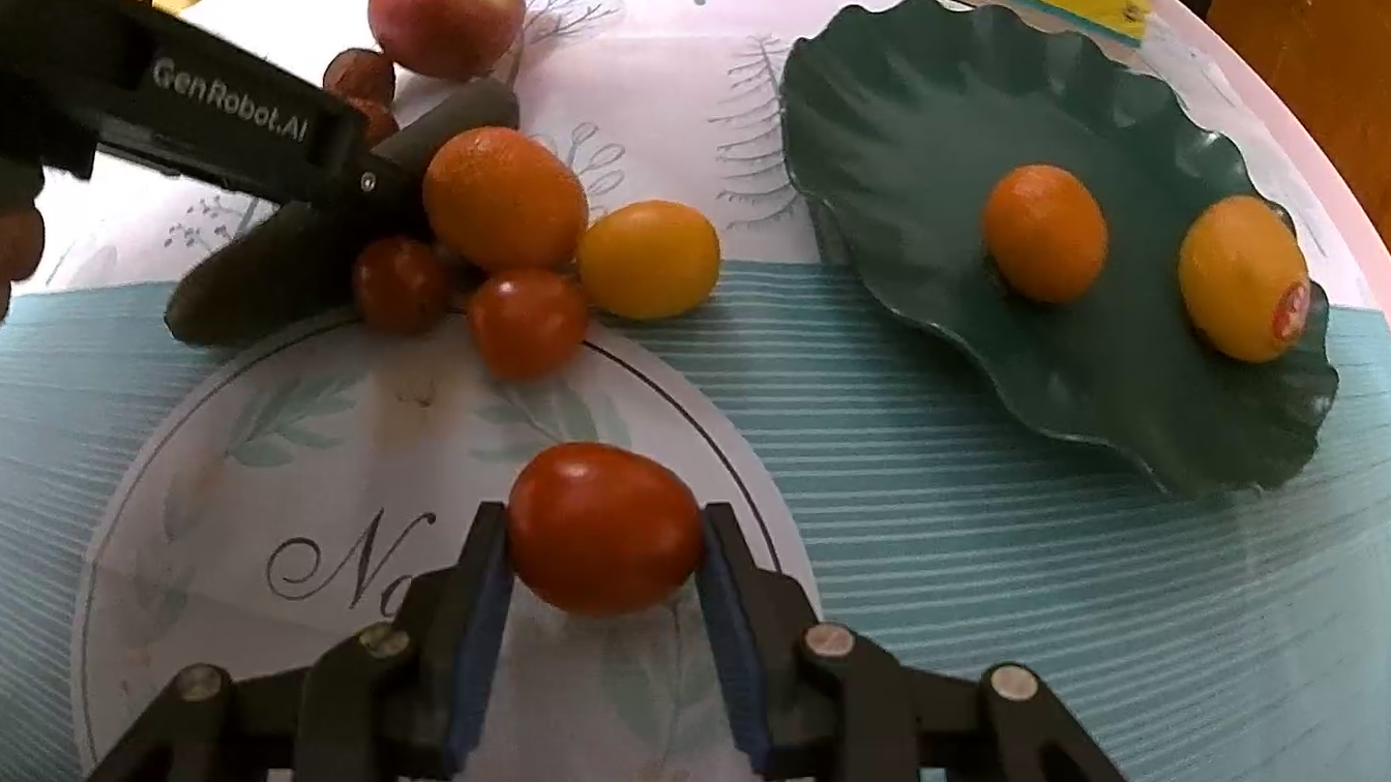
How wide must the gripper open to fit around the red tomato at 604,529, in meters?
0.035 m.
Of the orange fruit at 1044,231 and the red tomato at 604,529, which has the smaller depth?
The red tomato.
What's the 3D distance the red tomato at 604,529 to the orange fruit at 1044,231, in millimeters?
135 mm.
